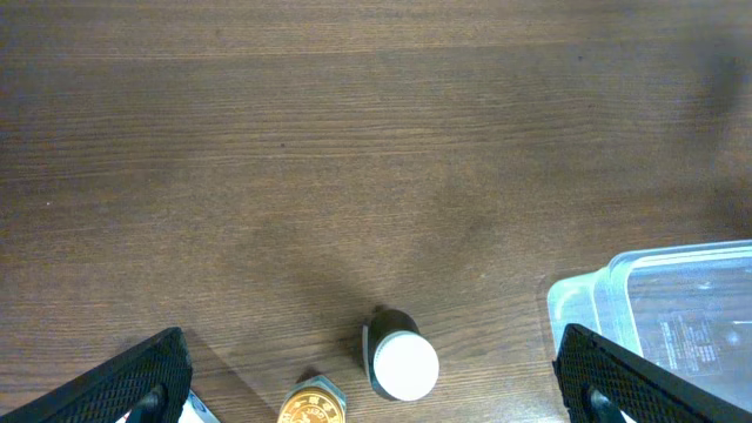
in-plane offset from the gripper's centerline to the white cap: right 1 cm and down 7 cm
jaw tips to the white cap forward along the approach axis: 6 cm
the container located at column 664, row 301 separation from fingertips: 32 cm
